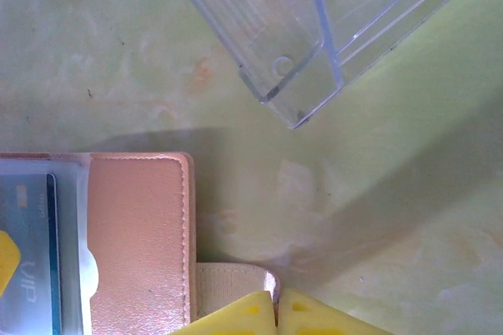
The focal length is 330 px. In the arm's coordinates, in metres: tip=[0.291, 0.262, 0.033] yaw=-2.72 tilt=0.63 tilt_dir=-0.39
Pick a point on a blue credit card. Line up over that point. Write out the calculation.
Blue credit card: at (30, 301)
Going straight down, the gripper lands at: (302, 286)
Offset right in the picture ≈ -0.142 m
Offset up in the picture ≈ -0.022 m
Picture right, in the arm's axes = (cos(yaw), sin(yaw)) = (cos(-2.72), sin(-2.72)) = (-0.912, -0.409)
Picture up, in the arm's axes = (-sin(yaw), cos(yaw)) = (0.409, -0.912)
Move = offset right × picture right + offset up × picture up = -0.142 × (-0.912, -0.409) + (-0.022) × (0.409, -0.912) = (0.121, 0.078) m
Target = tip + move = (0.291, 0.262) + (0.121, 0.078) = (0.412, 0.340) m
Distance to move = √(0.121² + 0.078²) = 0.144 m
Lined up to begin with (within 0.02 m)? 0.144 ≥ 0.02, so no
